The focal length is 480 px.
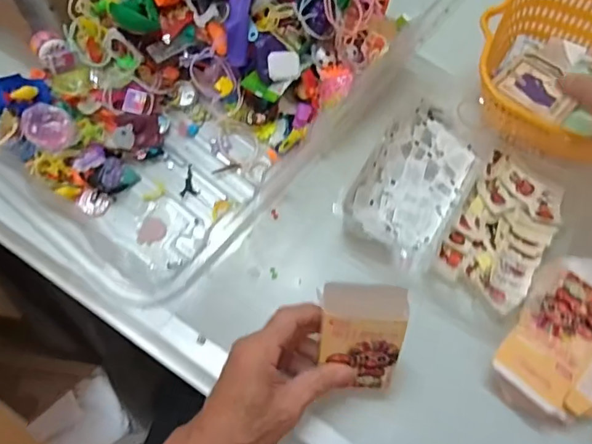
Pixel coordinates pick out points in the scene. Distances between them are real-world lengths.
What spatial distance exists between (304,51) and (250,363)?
1.087 ft

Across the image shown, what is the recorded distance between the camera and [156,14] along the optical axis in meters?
0.499

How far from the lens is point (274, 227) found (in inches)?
20.23

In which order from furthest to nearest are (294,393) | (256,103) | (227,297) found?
(256,103), (227,297), (294,393)

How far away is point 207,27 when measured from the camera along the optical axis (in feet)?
1.722

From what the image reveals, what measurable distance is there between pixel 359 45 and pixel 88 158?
0.311 metres

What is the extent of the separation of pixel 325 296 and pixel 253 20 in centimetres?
31.2

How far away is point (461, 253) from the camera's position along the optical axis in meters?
0.495

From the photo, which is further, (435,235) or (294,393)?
(435,235)

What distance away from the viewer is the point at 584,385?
416mm

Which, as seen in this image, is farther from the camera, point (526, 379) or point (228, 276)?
point (228, 276)

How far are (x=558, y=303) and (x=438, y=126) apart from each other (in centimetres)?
22.2

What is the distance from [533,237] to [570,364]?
0.132 m

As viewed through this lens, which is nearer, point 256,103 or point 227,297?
point 227,297

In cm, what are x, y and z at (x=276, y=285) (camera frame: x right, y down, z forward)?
(-2.0, 6.5, 49.2)

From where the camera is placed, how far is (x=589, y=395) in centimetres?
41.1

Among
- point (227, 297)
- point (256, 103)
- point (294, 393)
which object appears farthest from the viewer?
point (256, 103)

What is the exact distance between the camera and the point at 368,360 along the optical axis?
1.332ft

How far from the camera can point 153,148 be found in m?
0.528

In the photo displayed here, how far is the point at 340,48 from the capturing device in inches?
19.69

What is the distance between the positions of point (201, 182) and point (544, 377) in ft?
1.255

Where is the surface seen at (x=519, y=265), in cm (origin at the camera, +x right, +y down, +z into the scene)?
(22.7, 4.4, 48.9)

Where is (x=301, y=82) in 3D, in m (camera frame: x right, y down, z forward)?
(0.006, -0.154, 0.532)
